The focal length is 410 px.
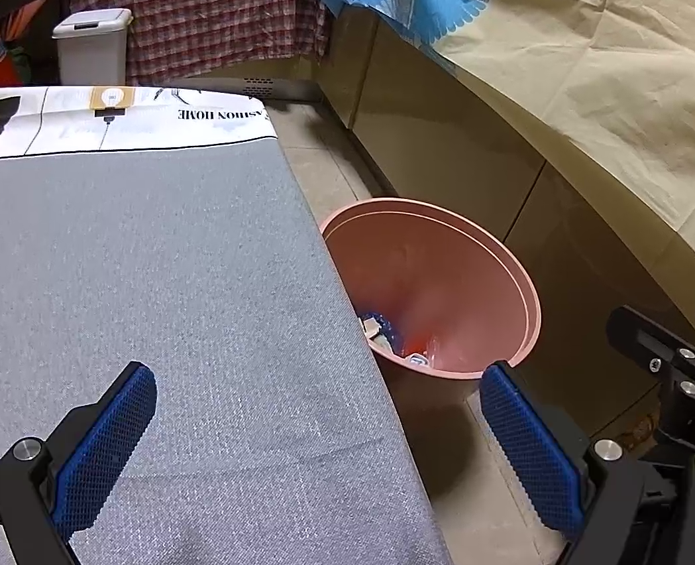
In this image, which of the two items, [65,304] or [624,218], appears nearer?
[65,304]

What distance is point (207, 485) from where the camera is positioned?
0.185 metres

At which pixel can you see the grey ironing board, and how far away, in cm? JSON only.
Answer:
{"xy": [88, 281], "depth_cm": 25.4}

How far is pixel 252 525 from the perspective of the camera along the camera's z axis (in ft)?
0.575

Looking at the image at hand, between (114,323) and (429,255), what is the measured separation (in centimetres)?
39.1

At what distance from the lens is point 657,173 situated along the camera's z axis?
0.892 feet

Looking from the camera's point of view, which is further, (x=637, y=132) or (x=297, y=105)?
(x=297, y=105)

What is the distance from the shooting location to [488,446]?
582 millimetres

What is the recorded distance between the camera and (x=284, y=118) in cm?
121.8

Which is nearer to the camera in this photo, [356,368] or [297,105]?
[356,368]

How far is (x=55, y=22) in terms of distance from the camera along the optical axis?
2.483 feet

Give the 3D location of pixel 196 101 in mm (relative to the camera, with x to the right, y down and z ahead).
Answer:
(-192, -229, 459)

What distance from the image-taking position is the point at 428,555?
0.573 ft

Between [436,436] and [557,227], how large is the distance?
1.136 ft

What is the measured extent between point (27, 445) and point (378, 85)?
3.068 ft

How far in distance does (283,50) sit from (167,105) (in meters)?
0.796

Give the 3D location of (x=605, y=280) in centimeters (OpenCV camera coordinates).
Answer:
(29.9, 0.3, 40.3)

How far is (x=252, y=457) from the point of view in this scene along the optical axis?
0.663 feet
